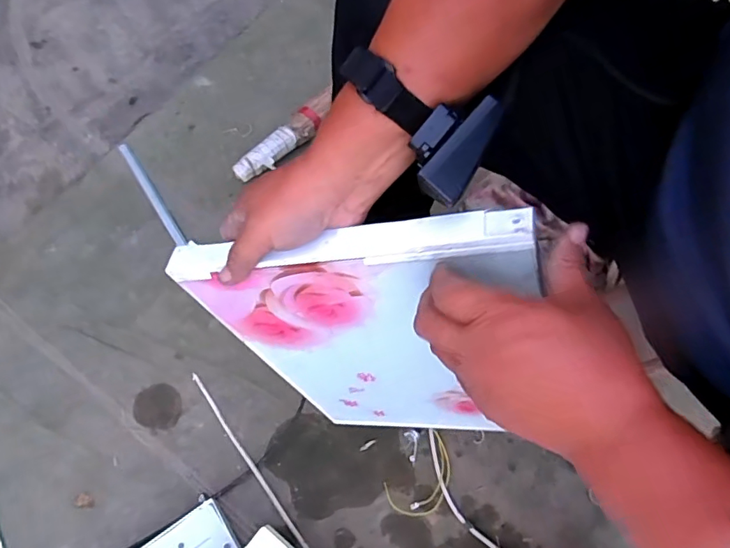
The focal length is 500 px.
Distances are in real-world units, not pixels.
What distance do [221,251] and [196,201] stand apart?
44.8cm

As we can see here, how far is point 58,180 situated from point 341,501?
687 millimetres

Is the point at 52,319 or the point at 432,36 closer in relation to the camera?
the point at 432,36

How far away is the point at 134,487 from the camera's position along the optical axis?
2.131 ft

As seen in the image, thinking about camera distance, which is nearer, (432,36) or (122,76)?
(432,36)

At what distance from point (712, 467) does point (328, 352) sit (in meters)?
0.339

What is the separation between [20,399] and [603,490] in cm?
74.8

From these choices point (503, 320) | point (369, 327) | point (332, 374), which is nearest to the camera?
point (503, 320)

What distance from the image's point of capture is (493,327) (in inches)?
11.22

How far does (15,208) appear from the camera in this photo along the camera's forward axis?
2.665ft

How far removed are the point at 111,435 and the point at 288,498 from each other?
0.254 metres

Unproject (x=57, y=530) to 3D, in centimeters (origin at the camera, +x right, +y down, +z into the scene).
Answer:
(-38.1, 31.7, 62.2)

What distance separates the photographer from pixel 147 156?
2.804 feet

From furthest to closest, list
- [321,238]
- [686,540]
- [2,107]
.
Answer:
[2,107]
[321,238]
[686,540]

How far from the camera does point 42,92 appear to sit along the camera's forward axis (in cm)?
89.6

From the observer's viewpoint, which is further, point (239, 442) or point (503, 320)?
point (239, 442)

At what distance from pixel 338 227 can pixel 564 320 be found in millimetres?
173

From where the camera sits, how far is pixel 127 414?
0.688m

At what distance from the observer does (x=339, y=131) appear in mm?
332

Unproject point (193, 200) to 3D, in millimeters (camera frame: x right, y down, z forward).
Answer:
(-280, -120, 822)

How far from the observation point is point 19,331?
729 mm

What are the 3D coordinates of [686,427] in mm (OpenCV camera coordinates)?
(155, 74, 241)

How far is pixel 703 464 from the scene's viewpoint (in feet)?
0.757
